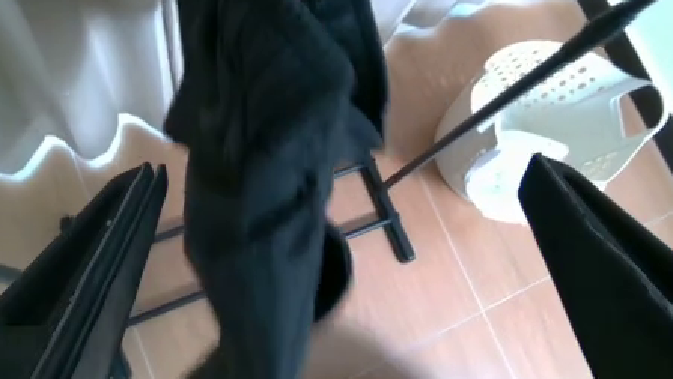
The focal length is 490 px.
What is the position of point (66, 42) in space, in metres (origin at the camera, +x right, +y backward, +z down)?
(-0.451, -0.794, -0.247)

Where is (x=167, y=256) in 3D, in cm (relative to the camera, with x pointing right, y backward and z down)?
(-40.1, -114.0, 15.9)

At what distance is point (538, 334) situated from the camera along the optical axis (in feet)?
4.357

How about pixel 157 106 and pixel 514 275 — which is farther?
pixel 514 275

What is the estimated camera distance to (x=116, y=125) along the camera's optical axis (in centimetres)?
113.6

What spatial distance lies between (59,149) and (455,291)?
1.056 meters

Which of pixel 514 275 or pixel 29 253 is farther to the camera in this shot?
pixel 514 275

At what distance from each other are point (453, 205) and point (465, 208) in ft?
0.118

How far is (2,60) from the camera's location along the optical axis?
75.8cm

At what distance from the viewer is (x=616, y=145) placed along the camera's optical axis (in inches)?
46.25

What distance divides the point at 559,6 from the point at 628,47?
362 millimetres

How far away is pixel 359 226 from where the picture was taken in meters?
1.284

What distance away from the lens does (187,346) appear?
1105mm

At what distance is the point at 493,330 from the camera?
1302 mm

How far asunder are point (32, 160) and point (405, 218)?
36.86 inches

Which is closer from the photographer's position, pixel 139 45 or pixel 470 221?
pixel 139 45

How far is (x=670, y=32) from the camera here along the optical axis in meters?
1.631

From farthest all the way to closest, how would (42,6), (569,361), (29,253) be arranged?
(569,361) → (29,253) → (42,6)

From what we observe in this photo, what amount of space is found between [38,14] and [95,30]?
4.53 inches

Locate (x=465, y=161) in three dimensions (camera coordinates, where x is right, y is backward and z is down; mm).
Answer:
(298, -1157, -64)

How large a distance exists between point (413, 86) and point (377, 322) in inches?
26.62

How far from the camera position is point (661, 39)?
166.0 centimetres

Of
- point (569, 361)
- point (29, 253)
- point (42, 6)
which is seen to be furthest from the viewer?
point (569, 361)
